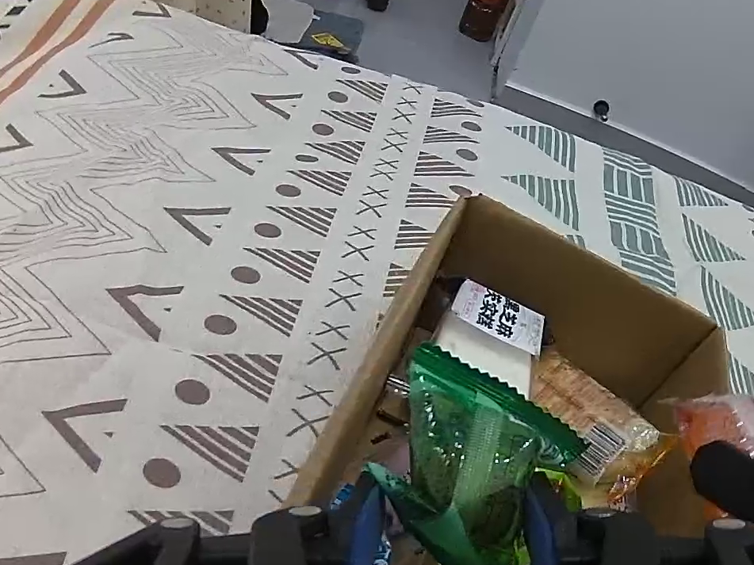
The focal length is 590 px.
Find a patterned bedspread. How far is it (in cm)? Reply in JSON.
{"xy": [116, 264], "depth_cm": 30.7}
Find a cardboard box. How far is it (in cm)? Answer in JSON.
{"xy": [637, 339], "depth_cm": 30.8}
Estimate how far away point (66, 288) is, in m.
0.285
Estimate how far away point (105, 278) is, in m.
0.298
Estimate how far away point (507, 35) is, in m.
1.547
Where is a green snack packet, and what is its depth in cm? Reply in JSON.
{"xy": [478, 439], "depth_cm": 14.2}
